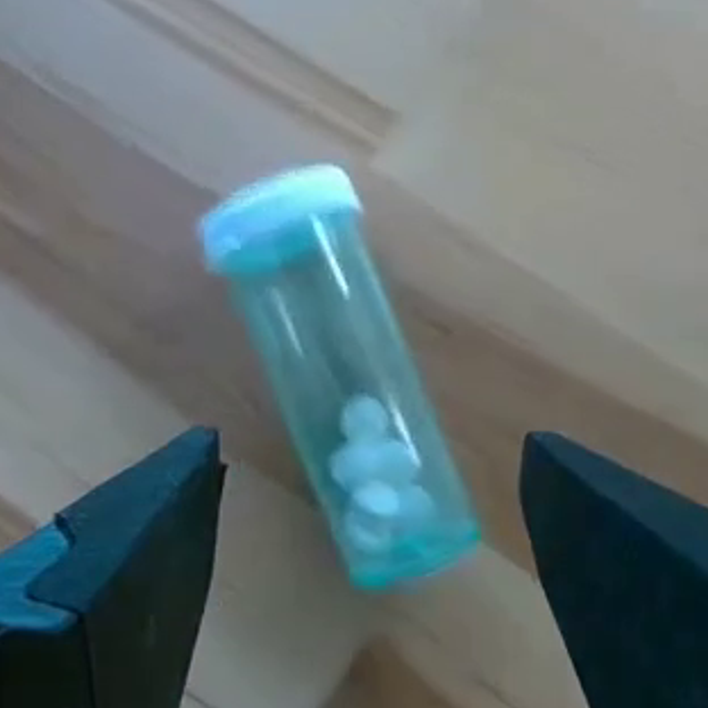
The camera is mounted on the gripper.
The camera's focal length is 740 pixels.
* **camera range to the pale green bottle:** 0.122 meters
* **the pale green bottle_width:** 0.024 meters
